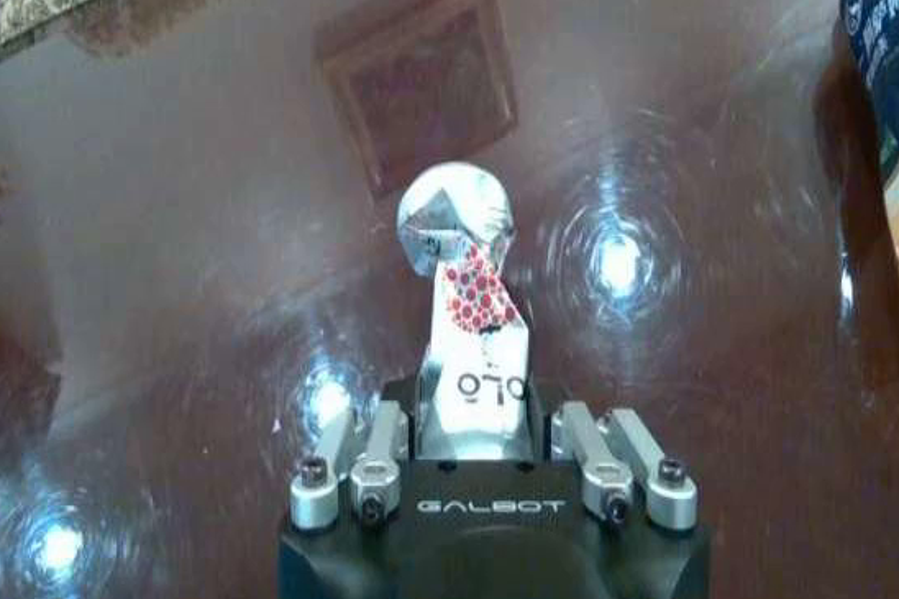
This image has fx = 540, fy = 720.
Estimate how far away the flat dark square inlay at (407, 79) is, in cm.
41.9
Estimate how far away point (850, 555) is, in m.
0.197
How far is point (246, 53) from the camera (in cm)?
51.8
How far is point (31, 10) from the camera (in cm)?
100.9
